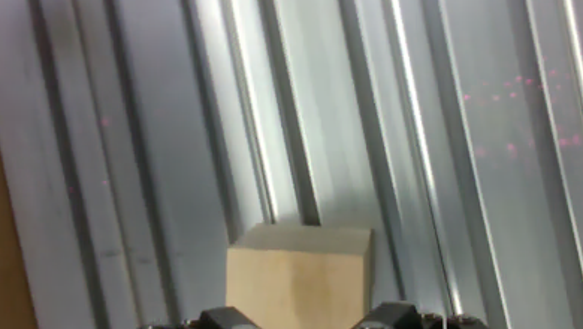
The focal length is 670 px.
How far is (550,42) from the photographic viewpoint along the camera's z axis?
1.044 ft

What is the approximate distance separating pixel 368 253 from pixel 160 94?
0.443 feet

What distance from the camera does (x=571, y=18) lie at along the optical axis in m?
0.316

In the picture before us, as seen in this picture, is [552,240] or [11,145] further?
[11,145]

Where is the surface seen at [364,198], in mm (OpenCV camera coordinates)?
(36, 17, 339)

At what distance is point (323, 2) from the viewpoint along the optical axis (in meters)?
0.334

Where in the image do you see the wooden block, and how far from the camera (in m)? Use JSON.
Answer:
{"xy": [299, 275], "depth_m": 0.286}

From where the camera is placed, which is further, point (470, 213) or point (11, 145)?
point (11, 145)

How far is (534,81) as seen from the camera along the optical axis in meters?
0.321

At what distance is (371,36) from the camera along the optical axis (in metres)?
0.331

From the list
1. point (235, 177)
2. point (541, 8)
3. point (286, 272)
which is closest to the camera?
point (286, 272)

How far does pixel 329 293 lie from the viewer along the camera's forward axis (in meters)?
0.284

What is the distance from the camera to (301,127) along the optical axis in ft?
1.119

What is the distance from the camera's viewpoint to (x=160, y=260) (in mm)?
359

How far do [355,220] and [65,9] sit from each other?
18.6 centimetres

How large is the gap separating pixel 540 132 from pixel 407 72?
70 millimetres

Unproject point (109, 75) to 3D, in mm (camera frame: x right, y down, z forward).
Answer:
(-94, -46, 354)

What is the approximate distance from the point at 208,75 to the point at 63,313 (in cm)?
14.8
